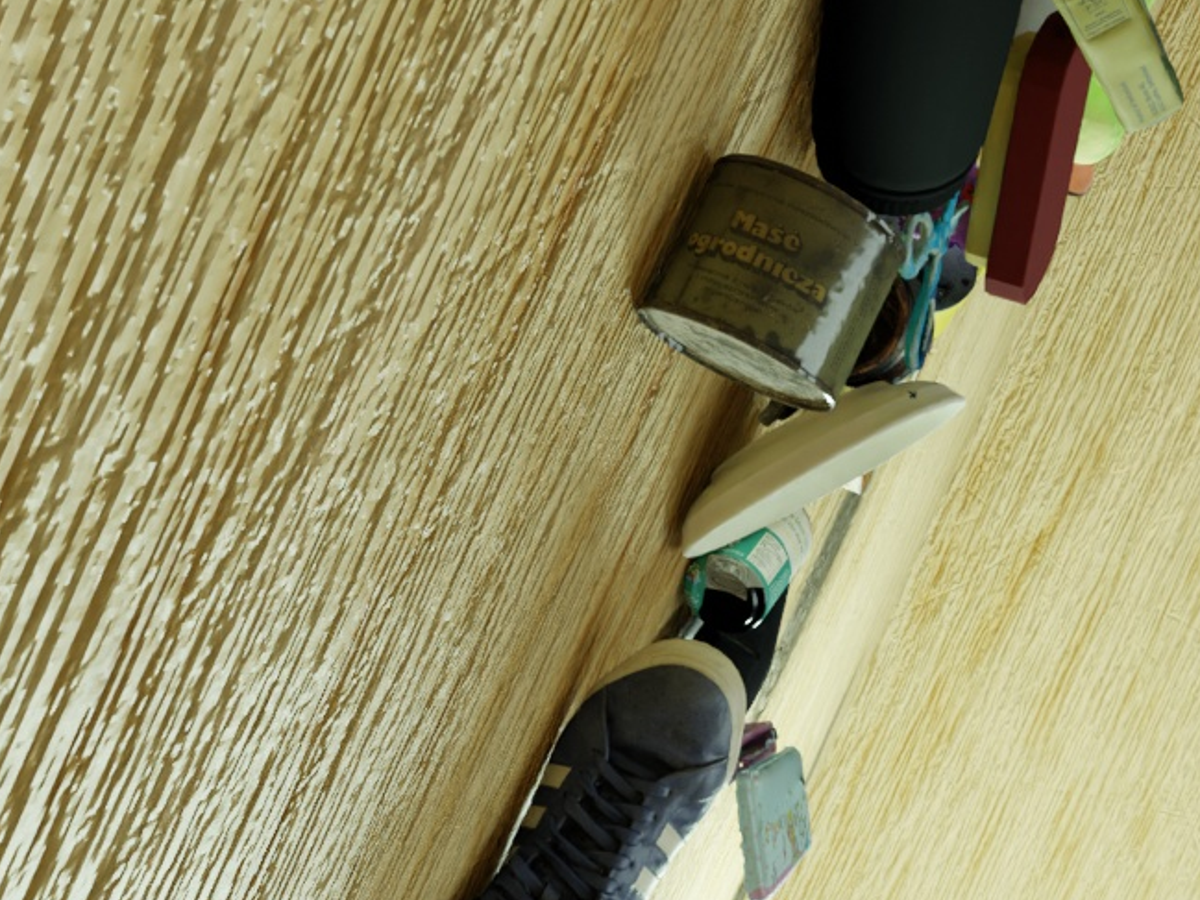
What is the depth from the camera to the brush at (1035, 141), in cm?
98.6
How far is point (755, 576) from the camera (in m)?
1.03
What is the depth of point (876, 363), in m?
0.93
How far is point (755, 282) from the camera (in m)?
0.66
